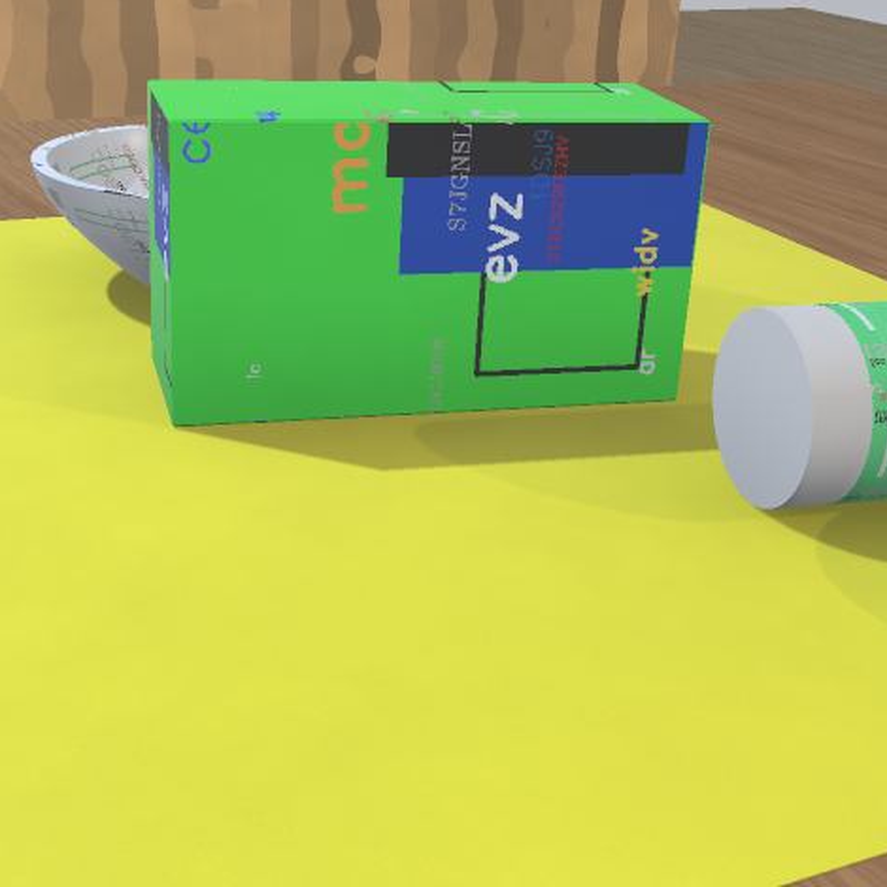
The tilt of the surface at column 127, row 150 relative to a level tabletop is 64°.
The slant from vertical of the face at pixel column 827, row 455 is 6°.
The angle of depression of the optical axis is 23°.
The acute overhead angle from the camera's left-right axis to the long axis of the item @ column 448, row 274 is 16°.
